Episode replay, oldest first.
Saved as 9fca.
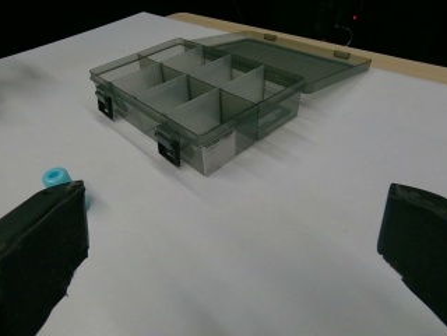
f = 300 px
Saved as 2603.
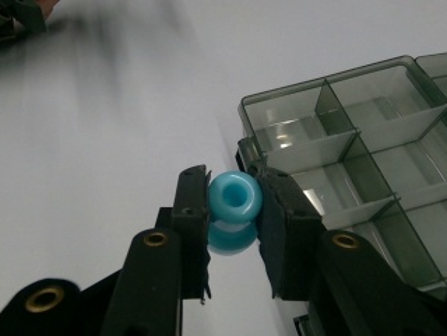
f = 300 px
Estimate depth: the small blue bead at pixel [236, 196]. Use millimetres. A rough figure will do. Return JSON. {"value_mm": 95}
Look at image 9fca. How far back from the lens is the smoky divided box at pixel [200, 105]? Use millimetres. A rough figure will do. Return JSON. {"value_mm": 275}
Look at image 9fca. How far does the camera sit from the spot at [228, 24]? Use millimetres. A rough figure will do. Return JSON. {"value_mm": 597}
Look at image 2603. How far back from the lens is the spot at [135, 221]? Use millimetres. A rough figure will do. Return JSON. {"value_mm": 226}
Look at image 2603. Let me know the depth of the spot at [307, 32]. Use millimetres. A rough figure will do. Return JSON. {"value_mm": 311}
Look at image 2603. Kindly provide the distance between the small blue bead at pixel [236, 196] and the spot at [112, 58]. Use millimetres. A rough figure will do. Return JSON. {"value_mm": 279}
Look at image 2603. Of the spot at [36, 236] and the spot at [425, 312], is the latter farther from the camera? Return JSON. {"value": false}
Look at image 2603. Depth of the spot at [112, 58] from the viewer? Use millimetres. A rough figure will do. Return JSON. {"value_mm": 313}
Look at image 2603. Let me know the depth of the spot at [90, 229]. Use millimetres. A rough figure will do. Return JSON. {"value_mm": 225}
